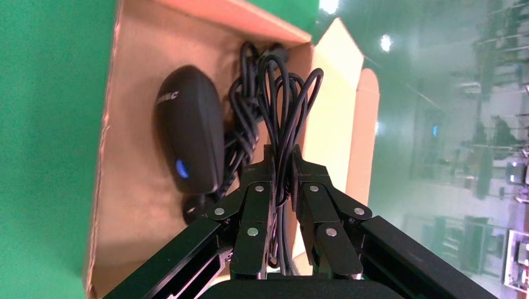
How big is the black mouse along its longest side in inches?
4.1
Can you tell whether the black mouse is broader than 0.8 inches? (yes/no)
yes
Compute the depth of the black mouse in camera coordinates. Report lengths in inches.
8.0
